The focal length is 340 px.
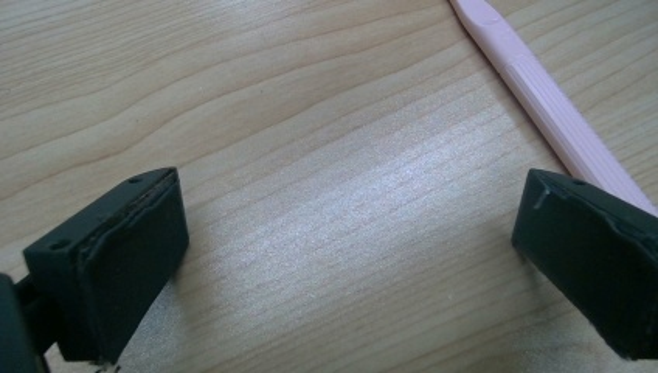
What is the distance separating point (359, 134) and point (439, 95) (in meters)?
0.033

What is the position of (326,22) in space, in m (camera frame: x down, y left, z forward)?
(-0.064, 0.001, 0.131)

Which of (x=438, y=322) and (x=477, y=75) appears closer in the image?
(x=438, y=322)

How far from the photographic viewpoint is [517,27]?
0.434 ft

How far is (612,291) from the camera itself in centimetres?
6.2

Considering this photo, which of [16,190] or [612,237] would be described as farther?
[16,190]

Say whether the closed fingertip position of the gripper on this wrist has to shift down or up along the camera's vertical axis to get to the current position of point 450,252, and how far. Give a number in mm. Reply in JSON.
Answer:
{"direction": "down", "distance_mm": 17}

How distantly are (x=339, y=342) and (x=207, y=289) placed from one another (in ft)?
0.127

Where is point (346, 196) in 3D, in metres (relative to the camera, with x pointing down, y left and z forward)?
(0.003, -0.005, 0.103)

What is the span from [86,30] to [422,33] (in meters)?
0.129

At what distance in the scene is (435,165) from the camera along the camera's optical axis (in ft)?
0.355

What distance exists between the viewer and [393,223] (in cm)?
10.1

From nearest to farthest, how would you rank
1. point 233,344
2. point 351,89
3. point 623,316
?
point 623,316 → point 233,344 → point 351,89

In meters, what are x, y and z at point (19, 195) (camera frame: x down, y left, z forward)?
(0.003, 0.095, 0.102)

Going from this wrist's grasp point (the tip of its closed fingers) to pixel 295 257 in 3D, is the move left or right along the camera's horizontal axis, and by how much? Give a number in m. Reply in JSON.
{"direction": "left", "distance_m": 0.019}

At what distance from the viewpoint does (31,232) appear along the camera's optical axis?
0.098m

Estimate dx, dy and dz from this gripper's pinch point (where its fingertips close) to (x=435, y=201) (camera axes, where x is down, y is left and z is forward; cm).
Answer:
(0.3, -2.3, -0.8)

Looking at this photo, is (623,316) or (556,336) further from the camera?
(556,336)

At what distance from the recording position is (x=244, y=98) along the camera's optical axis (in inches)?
4.59

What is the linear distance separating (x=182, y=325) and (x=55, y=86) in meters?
0.096

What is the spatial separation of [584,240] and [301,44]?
10.7 cm

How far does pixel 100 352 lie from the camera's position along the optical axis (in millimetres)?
59

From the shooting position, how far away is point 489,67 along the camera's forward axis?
12.4 centimetres

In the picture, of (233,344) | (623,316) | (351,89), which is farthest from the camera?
(351,89)

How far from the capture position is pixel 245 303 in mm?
92

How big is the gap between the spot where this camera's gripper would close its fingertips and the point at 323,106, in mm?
32

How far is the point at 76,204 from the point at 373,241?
0.090 m
